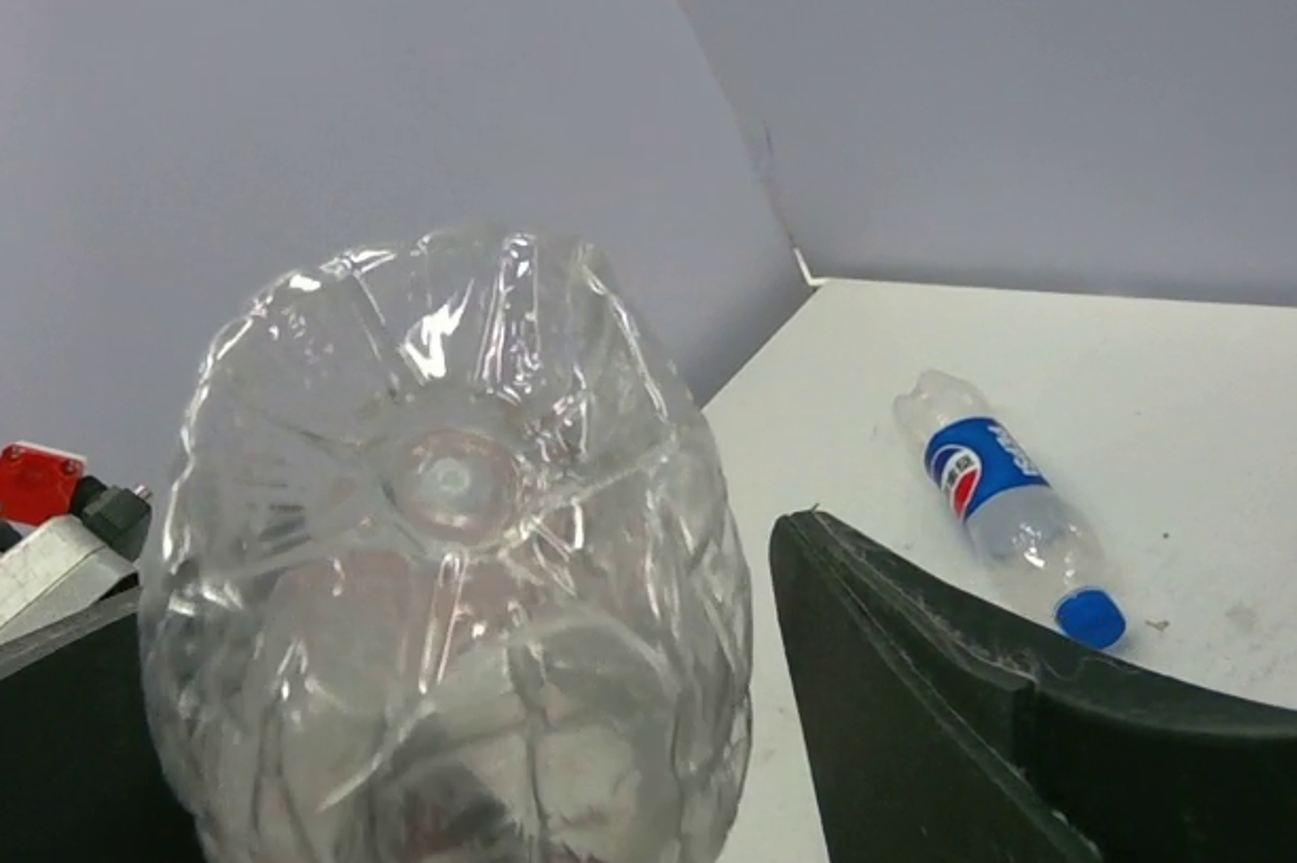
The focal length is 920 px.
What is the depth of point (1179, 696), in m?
0.07
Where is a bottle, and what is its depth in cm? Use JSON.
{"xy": [1031, 536], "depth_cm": 52.8}
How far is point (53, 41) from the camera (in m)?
0.58
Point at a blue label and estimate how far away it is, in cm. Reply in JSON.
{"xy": [980, 466], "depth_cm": 57.0}
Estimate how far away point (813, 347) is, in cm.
87.5
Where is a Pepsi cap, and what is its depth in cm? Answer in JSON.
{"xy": [1086, 614], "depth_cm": 48.2}
